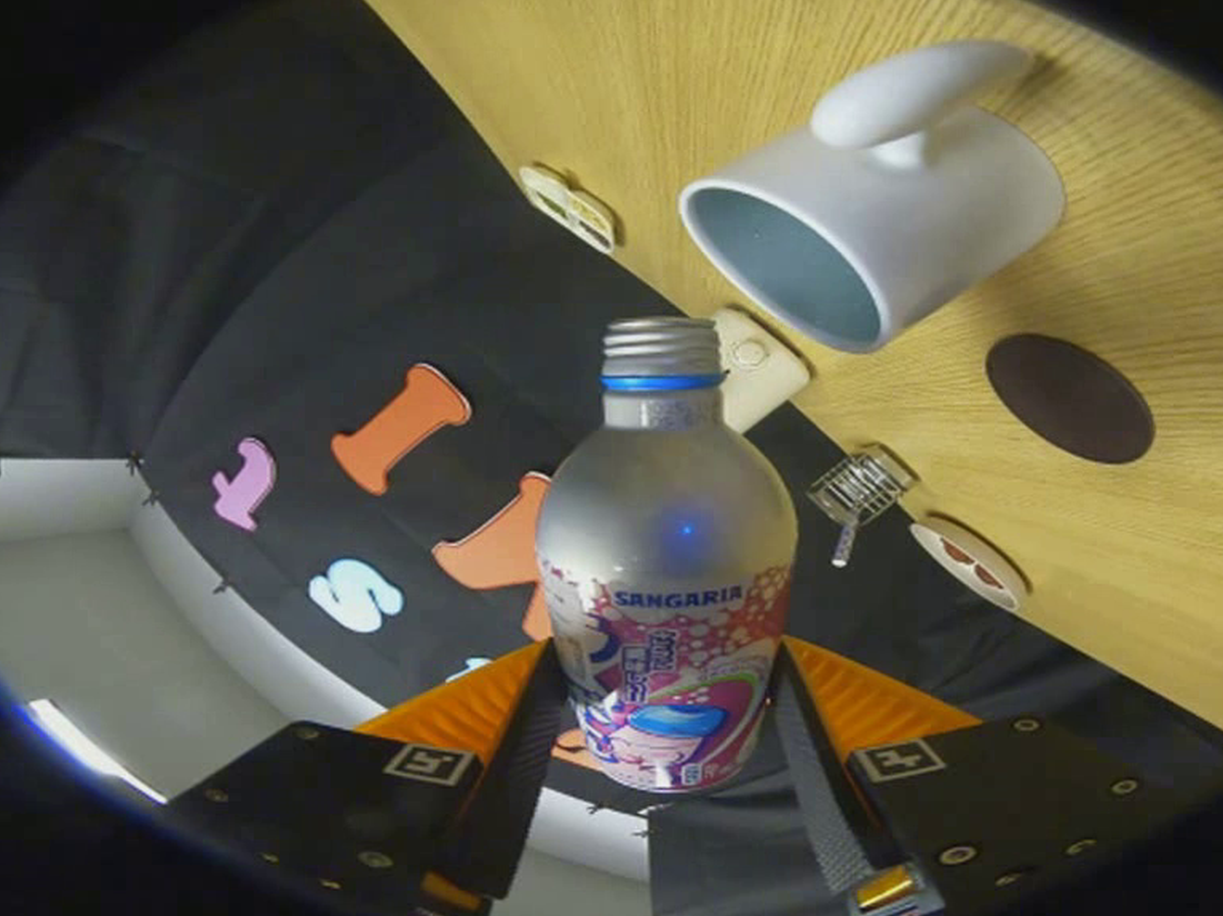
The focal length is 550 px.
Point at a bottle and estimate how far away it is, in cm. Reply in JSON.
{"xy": [669, 529], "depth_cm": 10.3}
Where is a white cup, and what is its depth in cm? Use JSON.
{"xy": [853, 222], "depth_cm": 8.9}
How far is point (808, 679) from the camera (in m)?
0.118
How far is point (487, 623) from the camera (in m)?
0.874
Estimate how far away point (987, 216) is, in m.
0.090
